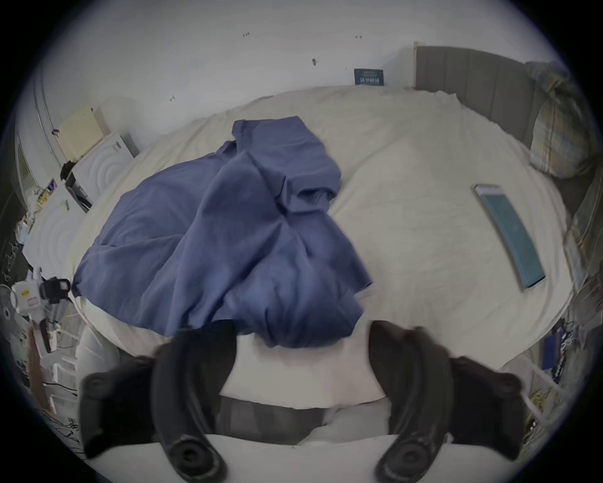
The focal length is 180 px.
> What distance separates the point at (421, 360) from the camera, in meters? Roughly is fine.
Somewhere near 0.06 m.
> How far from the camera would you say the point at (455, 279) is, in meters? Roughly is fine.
Depth: 0.12 m.
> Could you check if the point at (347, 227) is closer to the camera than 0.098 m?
Nope
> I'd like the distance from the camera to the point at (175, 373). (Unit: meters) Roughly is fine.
Looks like 0.05 m.
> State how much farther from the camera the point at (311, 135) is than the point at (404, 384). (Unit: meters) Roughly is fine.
Roughly 0.22 m farther from the camera.
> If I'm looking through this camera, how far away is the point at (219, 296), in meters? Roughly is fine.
Close to 0.15 m.
